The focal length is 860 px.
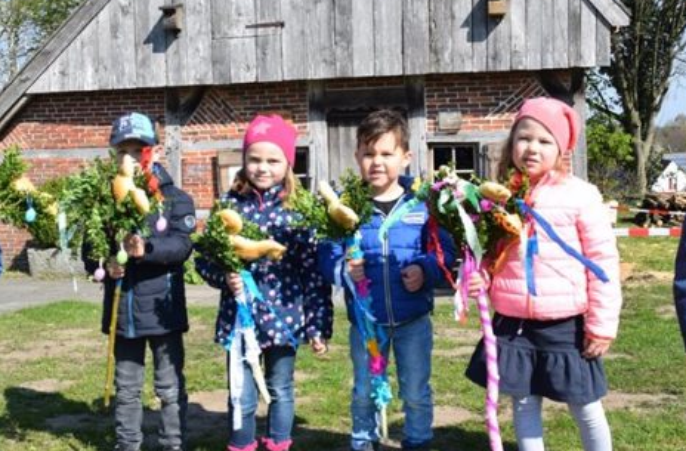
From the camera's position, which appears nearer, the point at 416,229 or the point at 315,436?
the point at 416,229

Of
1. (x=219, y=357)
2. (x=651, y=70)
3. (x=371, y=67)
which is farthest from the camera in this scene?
(x=651, y=70)

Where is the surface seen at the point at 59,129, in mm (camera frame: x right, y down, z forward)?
(-4048, -1376, 12310)

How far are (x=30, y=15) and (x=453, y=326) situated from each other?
18186mm

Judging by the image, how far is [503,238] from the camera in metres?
3.73

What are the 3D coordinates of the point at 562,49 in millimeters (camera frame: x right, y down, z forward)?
(2665, -2135, 10367)

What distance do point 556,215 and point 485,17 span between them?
24.1ft

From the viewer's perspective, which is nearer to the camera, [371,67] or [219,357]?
[219,357]

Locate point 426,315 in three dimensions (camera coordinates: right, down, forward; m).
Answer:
(0.40, 0.43, 4.17)

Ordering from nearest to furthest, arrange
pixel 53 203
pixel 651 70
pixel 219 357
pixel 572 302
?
pixel 572 302
pixel 53 203
pixel 219 357
pixel 651 70

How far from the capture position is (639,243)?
1505 cm

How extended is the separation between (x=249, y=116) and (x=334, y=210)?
8.15 m

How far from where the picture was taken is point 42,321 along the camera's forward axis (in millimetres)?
9277

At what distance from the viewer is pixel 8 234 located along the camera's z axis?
13.5 meters

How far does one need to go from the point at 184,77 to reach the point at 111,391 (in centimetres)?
619

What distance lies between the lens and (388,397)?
161 inches

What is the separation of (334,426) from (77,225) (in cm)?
201

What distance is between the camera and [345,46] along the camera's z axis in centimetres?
1091

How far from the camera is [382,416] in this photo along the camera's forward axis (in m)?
4.20

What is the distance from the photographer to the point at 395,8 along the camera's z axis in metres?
10.8

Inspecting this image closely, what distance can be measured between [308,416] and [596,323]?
2.33m

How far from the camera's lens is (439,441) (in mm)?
4850

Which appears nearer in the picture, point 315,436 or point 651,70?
point 315,436
